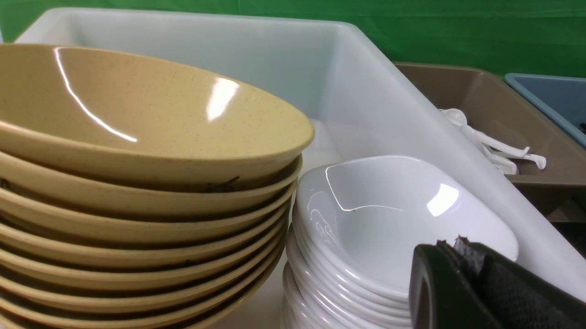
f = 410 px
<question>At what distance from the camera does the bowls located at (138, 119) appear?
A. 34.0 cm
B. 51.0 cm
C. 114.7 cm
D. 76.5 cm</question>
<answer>A. 34.0 cm</answer>
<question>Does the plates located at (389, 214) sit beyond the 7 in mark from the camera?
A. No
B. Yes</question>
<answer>B. Yes</answer>
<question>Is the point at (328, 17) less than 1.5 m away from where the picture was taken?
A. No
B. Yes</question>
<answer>B. Yes</answer>
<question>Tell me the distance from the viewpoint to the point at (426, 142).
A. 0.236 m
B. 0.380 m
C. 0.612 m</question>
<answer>B. 0.380 m</answer>
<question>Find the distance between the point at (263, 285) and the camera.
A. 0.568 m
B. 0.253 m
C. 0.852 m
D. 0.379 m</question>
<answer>D. 0.379 m</answer>
